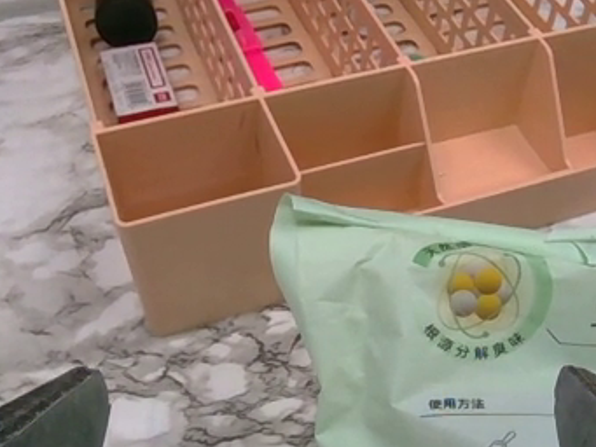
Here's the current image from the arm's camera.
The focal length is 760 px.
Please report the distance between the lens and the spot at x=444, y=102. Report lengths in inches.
Measured from the camera, the spot at x=444, y=102 is 17.0 in away.
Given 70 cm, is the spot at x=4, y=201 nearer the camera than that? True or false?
true
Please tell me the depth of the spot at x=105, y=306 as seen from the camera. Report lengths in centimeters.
The z-distance from the camera to the spot at x=105, y=306 is 41.4 cm.
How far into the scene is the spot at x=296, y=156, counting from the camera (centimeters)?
The spot at x=296, y=156 has a depth from the camera of 42.1 cm.
